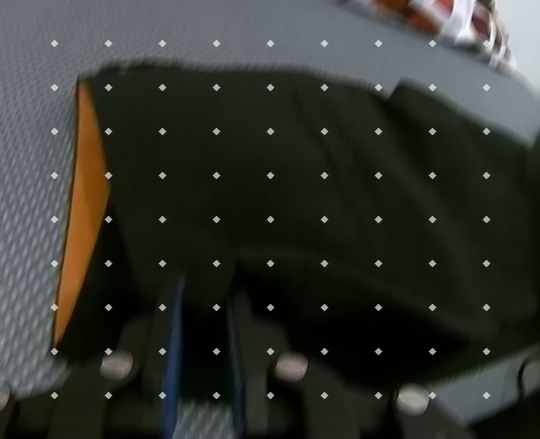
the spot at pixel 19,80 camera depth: 0.20 m
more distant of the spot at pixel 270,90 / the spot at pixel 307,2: the spot at pixel 307,2
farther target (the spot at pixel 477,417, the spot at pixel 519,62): the spot at pixel 519,62
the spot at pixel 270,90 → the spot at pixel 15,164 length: 0.15 m
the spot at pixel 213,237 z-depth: 0.16 m
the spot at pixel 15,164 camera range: 0.17 m
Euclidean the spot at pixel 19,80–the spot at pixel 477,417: 0.36 m
